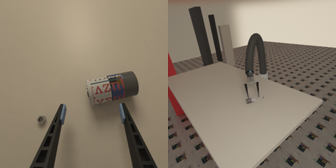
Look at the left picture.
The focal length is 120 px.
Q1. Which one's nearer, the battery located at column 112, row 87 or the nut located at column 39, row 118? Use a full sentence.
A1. Between the battery located at column 112, row 87 and the nut located at column 39, row 118, the lens is nearest to the battery.

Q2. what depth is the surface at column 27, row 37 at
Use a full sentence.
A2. The distance from the camera to the surface at column 27, row 37 is 22.2 cm.

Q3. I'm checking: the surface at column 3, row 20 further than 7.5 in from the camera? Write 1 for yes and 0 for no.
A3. 1

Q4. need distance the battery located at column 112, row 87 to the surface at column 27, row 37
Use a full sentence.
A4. The real-world distance between the battery located at column 112, row 87 and the surface at column 27, row 37 is approximately 17.5 cm.

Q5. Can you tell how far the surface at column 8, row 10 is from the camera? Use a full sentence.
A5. Seen from the camera, the surface at column 8, row 10 lies at a depth of 25.1 cm.

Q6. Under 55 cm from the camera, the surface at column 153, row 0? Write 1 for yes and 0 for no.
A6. 1

